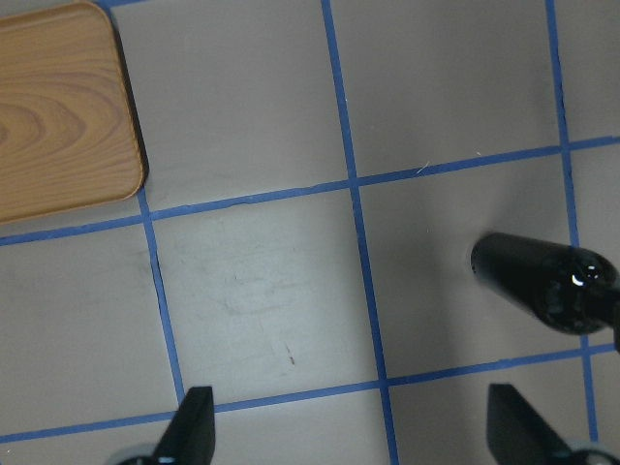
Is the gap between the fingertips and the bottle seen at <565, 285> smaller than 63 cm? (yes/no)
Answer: Yes.
